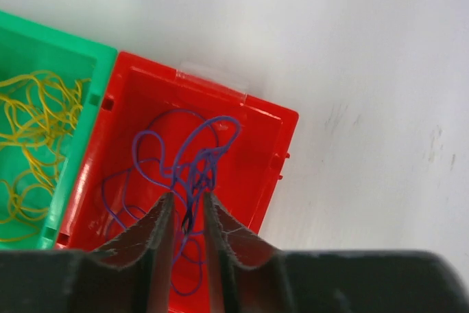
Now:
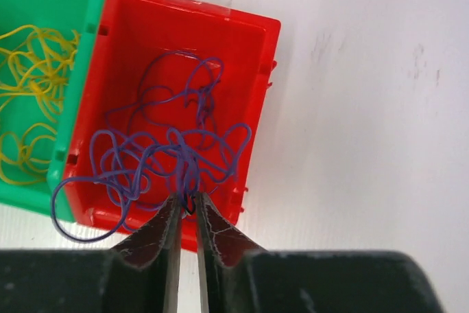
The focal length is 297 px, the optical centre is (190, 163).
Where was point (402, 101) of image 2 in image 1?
[413, 183]
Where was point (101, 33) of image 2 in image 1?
[105, 106]
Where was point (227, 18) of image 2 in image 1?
[242, 103]
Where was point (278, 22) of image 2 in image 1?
[296, 114]
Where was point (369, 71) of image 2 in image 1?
[383, 148]
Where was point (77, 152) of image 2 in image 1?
[68, 231]
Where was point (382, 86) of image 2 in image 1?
[394, 165]
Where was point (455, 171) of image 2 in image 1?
[461, 261]
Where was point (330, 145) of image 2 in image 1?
[334, 221]
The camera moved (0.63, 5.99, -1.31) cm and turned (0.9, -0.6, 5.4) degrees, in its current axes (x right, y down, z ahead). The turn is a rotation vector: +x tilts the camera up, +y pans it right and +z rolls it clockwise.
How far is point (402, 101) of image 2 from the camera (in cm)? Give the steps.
In image 1: (413, 183)
Lens distortion: small
Without the rotation = (413, 183) rotated by (-0.9, 0.6, -5.4) degrees = (419, 166)
Shift in y = 166 − 101 = 65 px
Pixels from centre = 166 − 163 = 3 px
Depth = (focal length × move down − pixels from centre × move ahead) / shift = (297 × 5.99 − 3 × (-1.31)) / 65 = (1779.03 − (-3.93)) / 65 = 1782.96 / 65 = 27.4 cm
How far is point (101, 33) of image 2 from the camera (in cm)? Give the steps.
In image 1: (105, 106)
Lens distortion: small
Without the rotation = (105, 106) rotated by (-0.9, 0.6, -5.4) degrees = (104, 119)
Shift in y = 119 − 33 = 86 px
Pixels from centre = 119 − 163 = -44 px
Depth = (focal length × move down − pixels from centre × move ahead) / shift = (297 × 5.99 − (-44) × (-1.31)) / 86 = (1779.03 − 57.64) / 86 = 1721.39 / 86 = 20.0 cm
